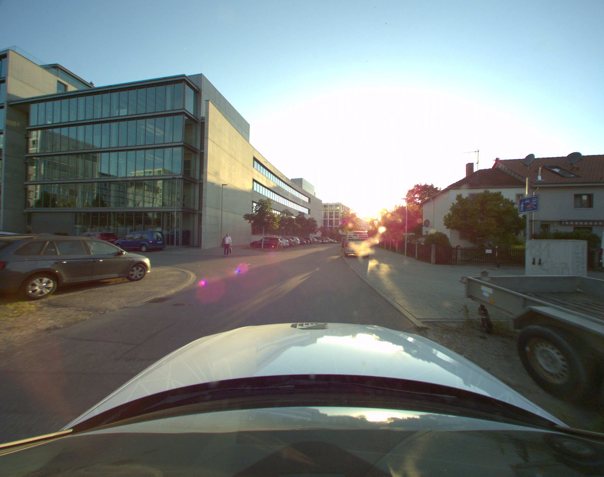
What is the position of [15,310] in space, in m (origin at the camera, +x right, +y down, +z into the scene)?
(-5.90, 1.47, 4.58)

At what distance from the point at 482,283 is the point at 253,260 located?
42.7 feet

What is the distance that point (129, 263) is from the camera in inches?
292

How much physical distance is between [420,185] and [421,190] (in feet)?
7.44

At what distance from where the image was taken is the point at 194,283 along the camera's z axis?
7.73 metres

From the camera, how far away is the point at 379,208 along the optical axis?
111 ft

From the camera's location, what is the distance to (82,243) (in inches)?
248

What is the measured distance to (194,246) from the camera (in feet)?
83.0

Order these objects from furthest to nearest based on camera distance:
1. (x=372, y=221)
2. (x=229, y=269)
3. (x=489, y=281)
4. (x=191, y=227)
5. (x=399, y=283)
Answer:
(x=372, y=221)
(x=191, y=227)
(x=229, y=269)
(x=399, y=283)
(x=489, y=281)

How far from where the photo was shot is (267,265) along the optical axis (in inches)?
494

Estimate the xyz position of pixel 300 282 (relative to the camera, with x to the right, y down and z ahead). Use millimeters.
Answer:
(-178, 1527, 7732)

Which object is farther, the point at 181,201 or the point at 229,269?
the point at 181,201

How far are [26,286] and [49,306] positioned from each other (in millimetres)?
776

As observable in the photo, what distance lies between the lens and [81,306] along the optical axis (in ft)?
16.3

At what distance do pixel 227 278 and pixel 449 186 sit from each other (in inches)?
783

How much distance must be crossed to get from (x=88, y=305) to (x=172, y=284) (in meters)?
2.41

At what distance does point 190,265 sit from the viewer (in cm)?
1218

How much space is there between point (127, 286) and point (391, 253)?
751 inches

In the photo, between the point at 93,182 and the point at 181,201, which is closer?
the point at 181,201

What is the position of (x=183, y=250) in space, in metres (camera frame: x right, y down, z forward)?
(-11.49, 1.22, 21.19)

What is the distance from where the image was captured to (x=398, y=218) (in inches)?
1348

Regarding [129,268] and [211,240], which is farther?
[211,240]

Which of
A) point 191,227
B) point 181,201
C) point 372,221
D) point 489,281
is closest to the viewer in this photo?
point 489,281
